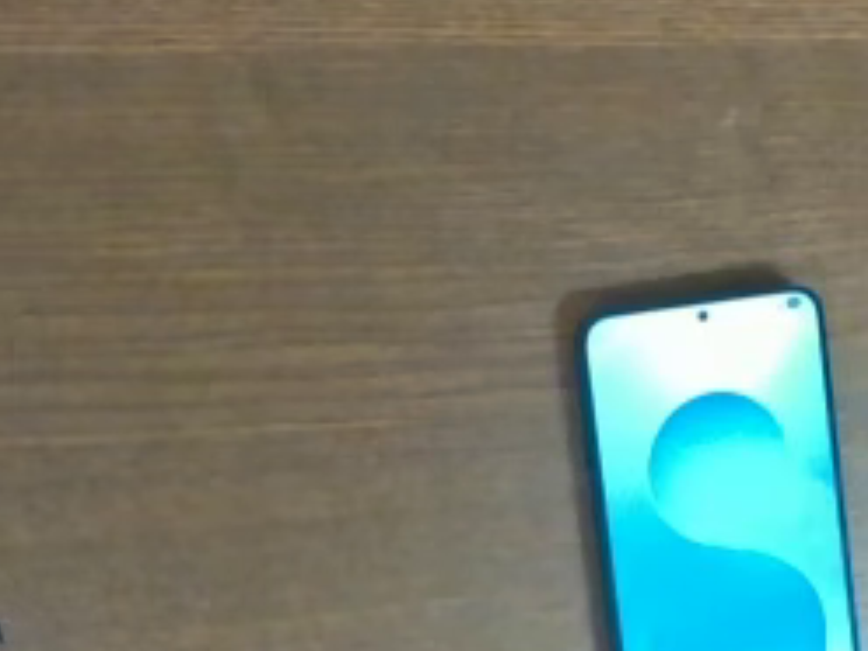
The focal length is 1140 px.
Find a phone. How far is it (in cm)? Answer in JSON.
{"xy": [705, 376], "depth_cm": 32.9}
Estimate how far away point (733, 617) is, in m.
0.331
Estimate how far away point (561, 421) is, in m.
0.332
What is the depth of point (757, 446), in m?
0.333
